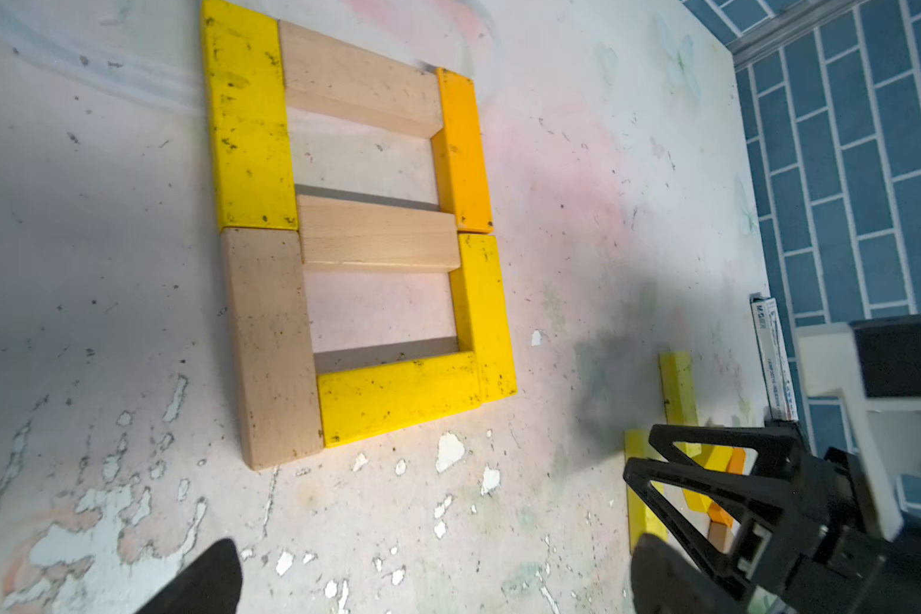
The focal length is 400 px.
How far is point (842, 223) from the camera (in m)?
0.578
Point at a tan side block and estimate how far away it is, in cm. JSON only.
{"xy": [280, 415], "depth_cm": 15.9}
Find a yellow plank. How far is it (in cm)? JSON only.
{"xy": [241, 34], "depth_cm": 16.8}
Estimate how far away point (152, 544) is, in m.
0.142
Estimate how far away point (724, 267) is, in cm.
49.6
